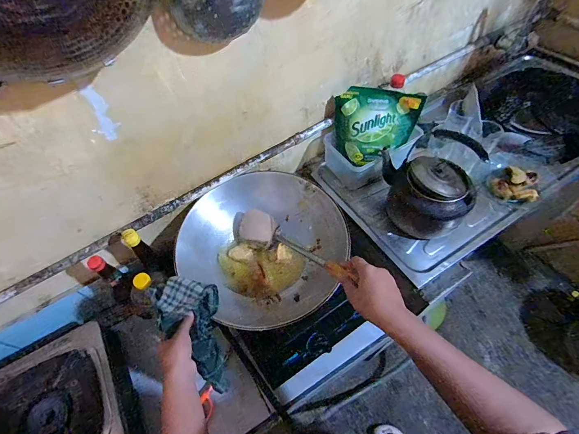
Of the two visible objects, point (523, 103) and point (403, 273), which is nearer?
point (403, 273)

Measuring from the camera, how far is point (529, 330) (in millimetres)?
1479

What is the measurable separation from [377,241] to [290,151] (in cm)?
32.8

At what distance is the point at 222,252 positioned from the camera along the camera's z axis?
2.572 feet

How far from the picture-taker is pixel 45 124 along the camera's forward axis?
0.49 meters

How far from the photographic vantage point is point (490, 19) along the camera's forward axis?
3.243 feet

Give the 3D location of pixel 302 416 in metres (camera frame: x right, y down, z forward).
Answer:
(0.047, 0.752, 1.239)

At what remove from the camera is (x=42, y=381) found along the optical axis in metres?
0.67

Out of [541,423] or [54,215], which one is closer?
[541,423]

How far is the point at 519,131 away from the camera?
1.09 m

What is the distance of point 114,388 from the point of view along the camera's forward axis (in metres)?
0.67

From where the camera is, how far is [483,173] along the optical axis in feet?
2.83

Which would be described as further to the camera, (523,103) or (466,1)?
(523,103)

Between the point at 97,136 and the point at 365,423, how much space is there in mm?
1306

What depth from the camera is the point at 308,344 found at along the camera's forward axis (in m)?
0.73

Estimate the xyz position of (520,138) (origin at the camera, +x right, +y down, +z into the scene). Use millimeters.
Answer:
(760, -261, 1102)

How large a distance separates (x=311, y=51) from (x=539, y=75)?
880mm

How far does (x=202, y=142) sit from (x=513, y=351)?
58.24 inches

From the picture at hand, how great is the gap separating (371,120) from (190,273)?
56.9 cm

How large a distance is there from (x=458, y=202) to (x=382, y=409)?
3.108 ft

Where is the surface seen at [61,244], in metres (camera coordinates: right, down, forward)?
(-0.488, 0.059, 0.663)

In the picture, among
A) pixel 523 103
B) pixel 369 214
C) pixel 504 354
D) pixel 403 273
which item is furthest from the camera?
pixel 504 354

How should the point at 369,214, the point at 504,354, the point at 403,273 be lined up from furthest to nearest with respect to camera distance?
the point at 504,354, the point at 369,214, the point at 403,273
